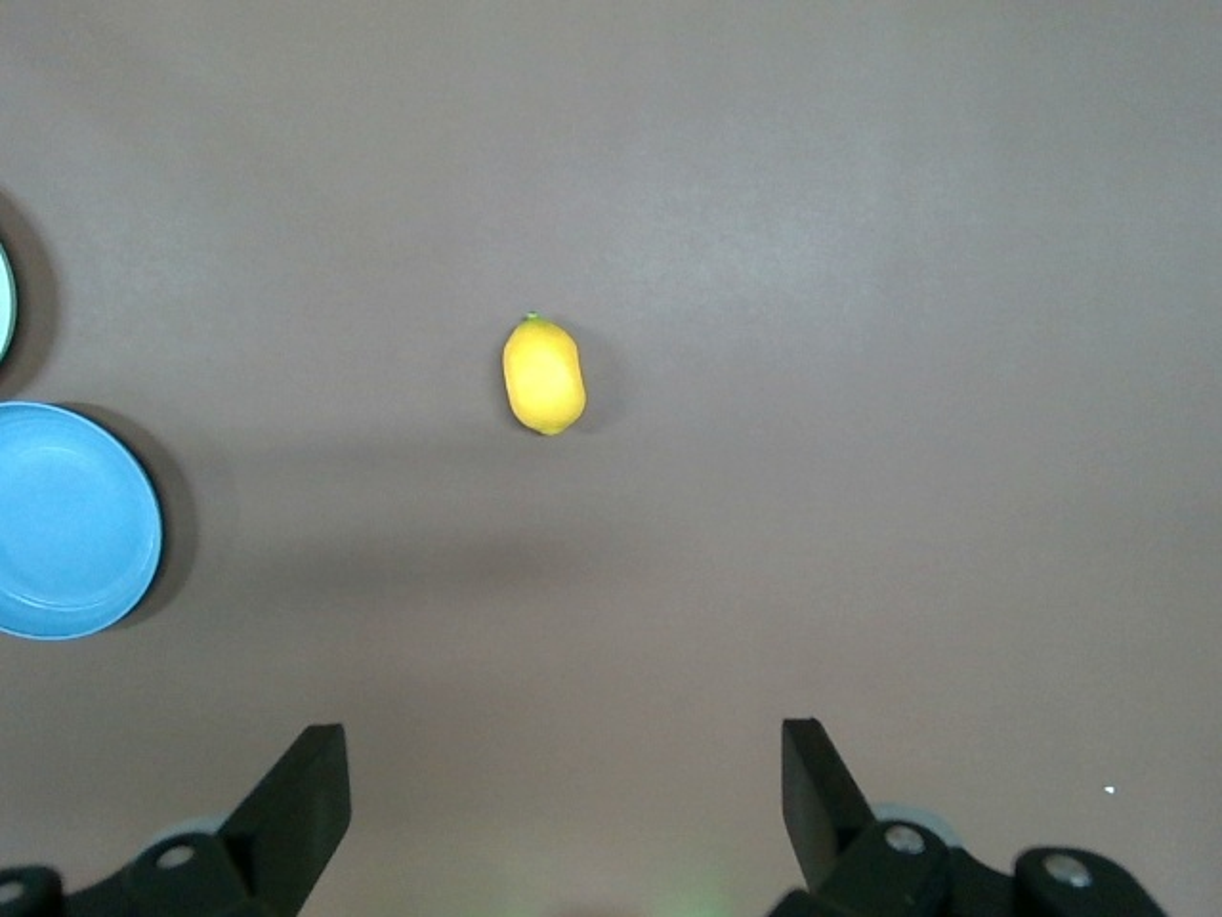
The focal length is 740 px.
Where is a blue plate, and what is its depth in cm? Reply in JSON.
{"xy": [79, 501], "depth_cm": 60.0}
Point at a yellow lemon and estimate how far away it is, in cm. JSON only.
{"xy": [545, 386], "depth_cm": 54.2}
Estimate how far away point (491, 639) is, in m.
0.638
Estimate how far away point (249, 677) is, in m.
0.644
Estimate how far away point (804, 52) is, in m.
0.554
